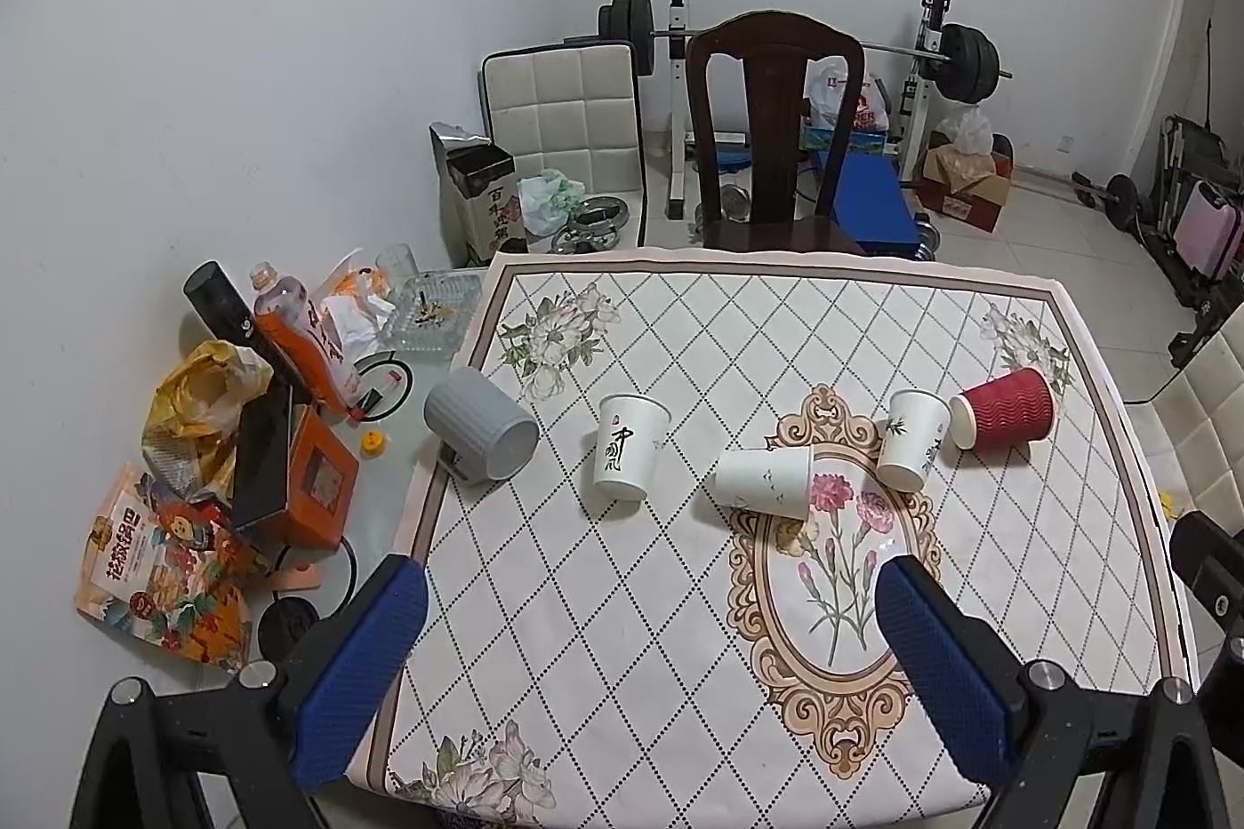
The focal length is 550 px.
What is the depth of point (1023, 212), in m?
2.048
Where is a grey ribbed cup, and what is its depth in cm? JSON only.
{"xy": [480, 437], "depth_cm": 50.8}
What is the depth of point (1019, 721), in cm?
6.1
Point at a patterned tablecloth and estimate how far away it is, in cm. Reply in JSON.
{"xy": [645, 641], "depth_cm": 45.2}
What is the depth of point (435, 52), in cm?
97.4
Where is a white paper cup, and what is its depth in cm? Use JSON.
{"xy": [630, 445], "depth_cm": 51.0}
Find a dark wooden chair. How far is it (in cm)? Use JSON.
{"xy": [774, 133], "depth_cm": 116.7}
